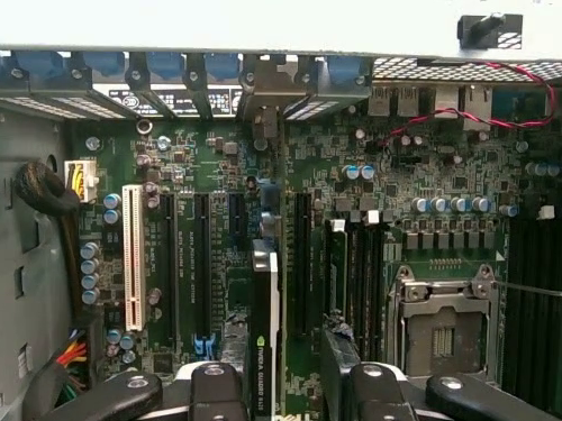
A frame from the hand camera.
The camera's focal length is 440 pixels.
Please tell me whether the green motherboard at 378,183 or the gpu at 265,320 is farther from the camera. The green motherboard.
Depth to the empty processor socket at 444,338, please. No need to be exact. 12 inches.
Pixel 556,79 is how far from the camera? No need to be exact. 9 inches.
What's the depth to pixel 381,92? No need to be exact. 10 inches.
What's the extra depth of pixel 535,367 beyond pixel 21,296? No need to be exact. 4 inches.
